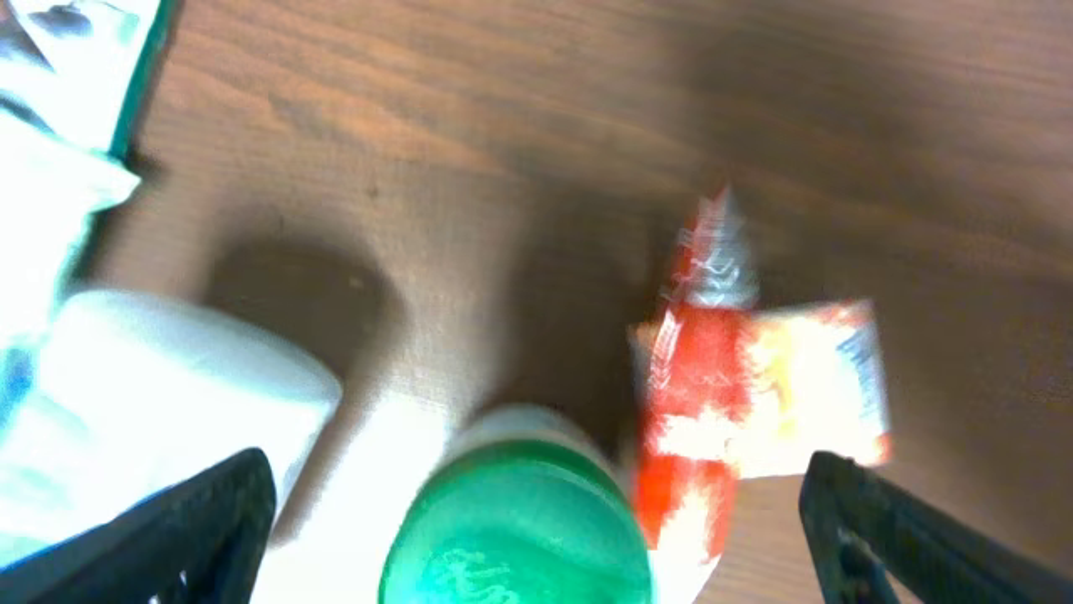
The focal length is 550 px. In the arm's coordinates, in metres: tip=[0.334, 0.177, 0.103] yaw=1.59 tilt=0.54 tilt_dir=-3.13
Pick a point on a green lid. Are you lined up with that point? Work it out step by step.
Green lid: at (520, 536)
Going straight down, the gripper lands at: (530, 464)
Offset right in the image ≈ -0.002 m
Offset up in the image ≈ -0.015 m
Image right, in the arm's axes = (cos(yaw), sin(yaw)) = (cos(1.59), sin(1.59)) = (-0.019, 1.000)
Image up, in the arm's axes = (-sin(yaw), cos(yaw)) = (-1.000, -0.019)
Move = offset right × image right + offset up × image up = -0.002 × (-0.019, 1.000) + (-0.015) × (-1.000, -0.019) = (0.015, -0.002) m
Goal = tip + move = (0.334, 0.177) + (0.015, -0.002) = (0.349, 0.175) m
Length of the move = √(0.015² + (-0.002)²) = 0.015 m
Lined up (within 0.02 m)? 0.015 < 0.02, so yes
